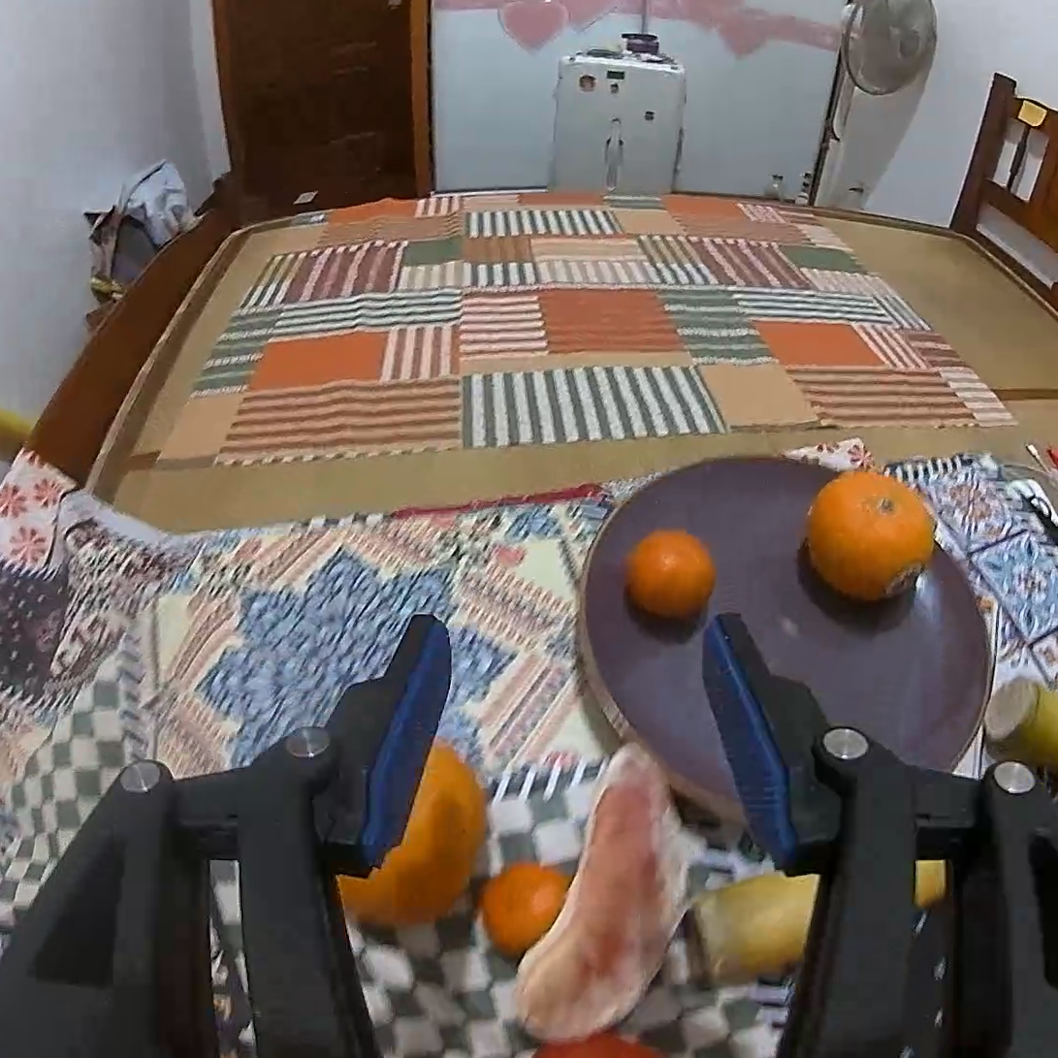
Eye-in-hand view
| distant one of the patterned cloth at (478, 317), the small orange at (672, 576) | The patterned cloth. |
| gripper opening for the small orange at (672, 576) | 4 centimeters. |
